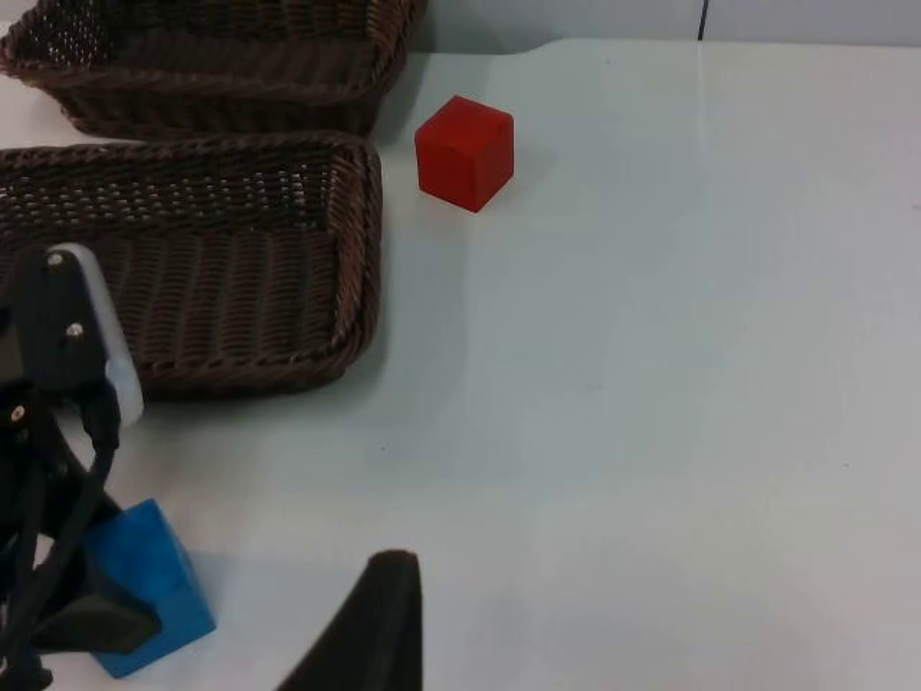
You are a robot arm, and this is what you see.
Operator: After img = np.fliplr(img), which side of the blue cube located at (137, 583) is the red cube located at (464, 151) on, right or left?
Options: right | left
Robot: left
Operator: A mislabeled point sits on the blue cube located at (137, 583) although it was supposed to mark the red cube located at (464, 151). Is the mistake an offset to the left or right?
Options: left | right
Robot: left
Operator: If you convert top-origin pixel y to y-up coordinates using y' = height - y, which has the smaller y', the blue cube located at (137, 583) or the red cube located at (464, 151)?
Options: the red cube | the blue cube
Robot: the blue cube
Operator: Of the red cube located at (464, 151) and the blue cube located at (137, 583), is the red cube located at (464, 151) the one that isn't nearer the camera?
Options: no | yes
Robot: yes
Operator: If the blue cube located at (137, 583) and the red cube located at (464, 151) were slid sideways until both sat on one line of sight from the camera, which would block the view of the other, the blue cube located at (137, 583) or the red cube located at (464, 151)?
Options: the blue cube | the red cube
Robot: the blue cube
